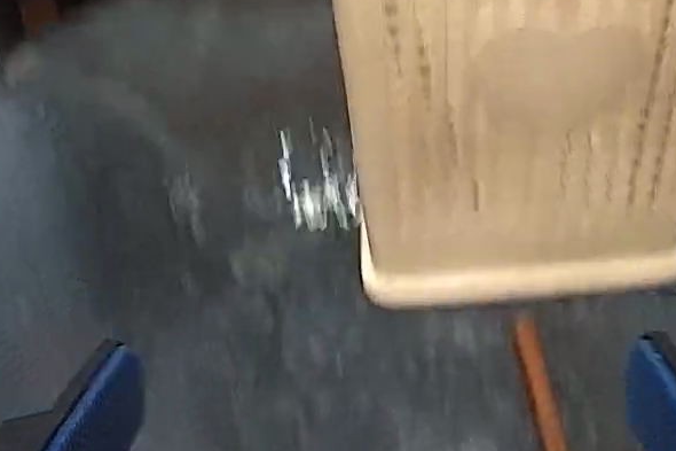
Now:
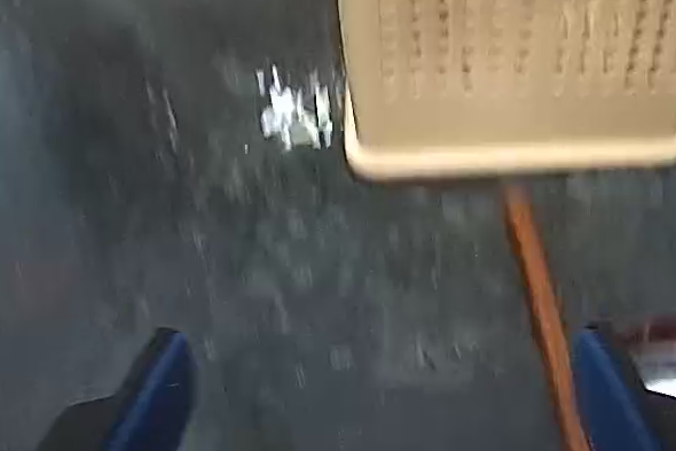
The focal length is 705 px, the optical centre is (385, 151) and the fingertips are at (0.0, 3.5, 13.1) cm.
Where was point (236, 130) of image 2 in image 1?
[256, 250]
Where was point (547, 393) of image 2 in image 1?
out of view
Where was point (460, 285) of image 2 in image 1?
[471, 406]
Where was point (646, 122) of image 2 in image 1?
[647, 242]
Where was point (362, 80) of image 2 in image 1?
[377, 218]
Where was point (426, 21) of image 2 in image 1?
[436, 163]
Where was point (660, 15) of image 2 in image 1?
[658, 146]
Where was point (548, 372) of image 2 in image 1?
out of view
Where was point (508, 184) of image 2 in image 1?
[514, 309]
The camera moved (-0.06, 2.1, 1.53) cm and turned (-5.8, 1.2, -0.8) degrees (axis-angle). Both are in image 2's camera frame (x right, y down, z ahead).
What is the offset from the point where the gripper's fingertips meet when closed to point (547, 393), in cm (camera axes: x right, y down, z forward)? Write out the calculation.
In image 1: out of view, so can't triangulate
Depth by eye ≈ 19.3 cm
Right of the camera ≈ 4.7 cm
Down from the camera ≈ 7.0 cm
Offset = (right, down, depth) − fingertips = (4.7, 7.0, 19.3) − (0.0, 3.5, 13.1) = (4.7, 3.5, 6.2) cm
Would closing now pinch that exact spot? no
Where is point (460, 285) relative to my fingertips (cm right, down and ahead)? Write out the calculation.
In image 1: (471, 406)
Lens distortion: too large to triangulate
Depth by eye ≈ 22.4 cm
Right of the camera = (x − centre x) × depth / focal length = (460 − 385) × 22.4 / 705 = 2.4 cm
Down from the camera = (y − centre y) × depth / focal length = (285 − 151) × 22.4 / 705 = 4.3 cm
Offset = (right, down, depth) − fingertips = (2.4, 4.3, 22.4) − (0.0, 3.5, 13.1) = (2.4, 0.8, 9.3) cm
Would closing now pinch that exact spot? no
